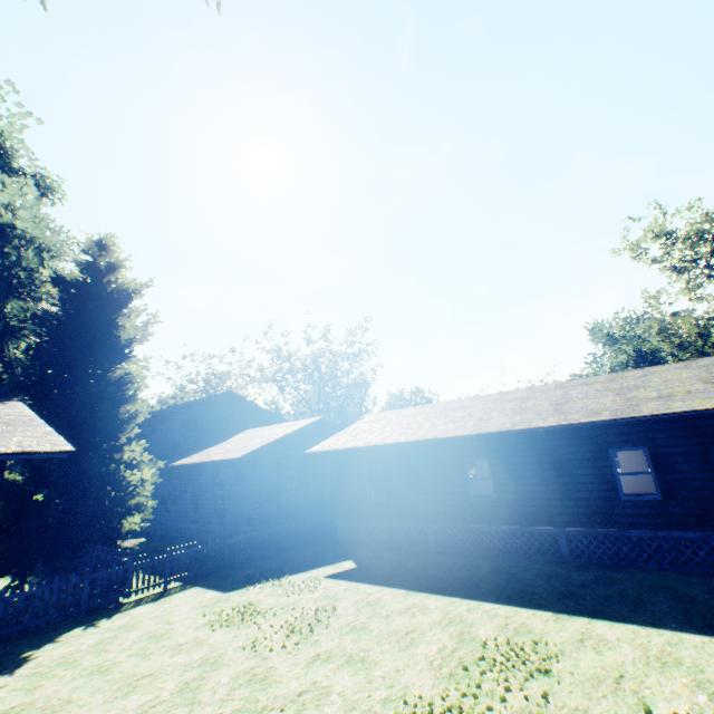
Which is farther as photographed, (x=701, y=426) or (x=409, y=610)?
(x=701, y=426)

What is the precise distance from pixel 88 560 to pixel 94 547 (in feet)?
1.97

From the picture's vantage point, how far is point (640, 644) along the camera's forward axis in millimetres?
6996

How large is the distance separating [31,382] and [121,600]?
903 cm

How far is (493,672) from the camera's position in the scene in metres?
6.50

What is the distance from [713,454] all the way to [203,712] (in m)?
14.2

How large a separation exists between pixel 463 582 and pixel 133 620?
32.0 ft

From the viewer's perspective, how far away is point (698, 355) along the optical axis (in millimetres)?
44438

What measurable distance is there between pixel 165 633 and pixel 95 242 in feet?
54.4

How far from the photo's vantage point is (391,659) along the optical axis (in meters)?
7.18

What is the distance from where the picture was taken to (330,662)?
7.27 m

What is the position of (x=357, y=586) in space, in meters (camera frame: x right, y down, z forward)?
(0.02, 7.39, 11.50)

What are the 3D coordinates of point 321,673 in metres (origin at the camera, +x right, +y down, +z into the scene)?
(-0.68, 6.13, 6.92)

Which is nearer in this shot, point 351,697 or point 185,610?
point 351,697

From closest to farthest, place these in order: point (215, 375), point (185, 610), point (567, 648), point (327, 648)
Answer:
point (567, 648) < point (327, 648) < point (185, 610) < point (215, 375)

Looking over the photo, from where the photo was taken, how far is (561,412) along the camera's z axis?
12930 millimetres

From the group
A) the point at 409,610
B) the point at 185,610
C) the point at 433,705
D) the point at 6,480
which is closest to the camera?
the point at 433,705

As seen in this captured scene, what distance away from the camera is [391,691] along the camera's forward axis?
245 inches

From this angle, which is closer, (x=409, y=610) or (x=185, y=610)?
(x=409, y=610)

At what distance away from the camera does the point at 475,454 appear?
1448 centimetres

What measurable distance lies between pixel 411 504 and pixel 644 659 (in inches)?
382

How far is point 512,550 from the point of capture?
13.2 m

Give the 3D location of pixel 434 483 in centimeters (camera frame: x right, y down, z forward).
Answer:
(332, 542, 1527)
